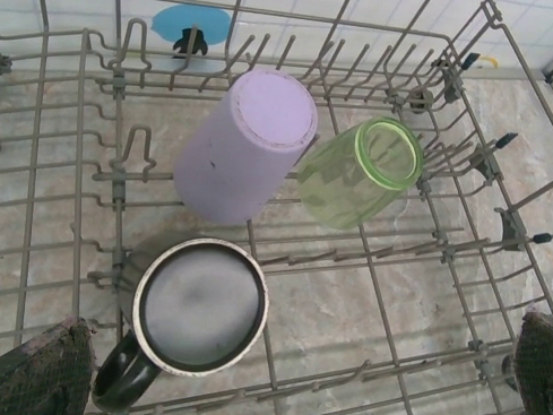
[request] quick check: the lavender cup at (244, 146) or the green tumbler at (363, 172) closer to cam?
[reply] lavender cup
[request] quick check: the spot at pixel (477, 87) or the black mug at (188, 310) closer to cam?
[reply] black mug at (188, 310)
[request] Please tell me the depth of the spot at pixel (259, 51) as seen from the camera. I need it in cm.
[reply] 42.6
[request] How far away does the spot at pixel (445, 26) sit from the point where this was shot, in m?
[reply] 0.595
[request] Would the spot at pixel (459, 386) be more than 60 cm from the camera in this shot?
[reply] No
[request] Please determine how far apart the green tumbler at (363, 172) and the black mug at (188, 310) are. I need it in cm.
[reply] 16.6
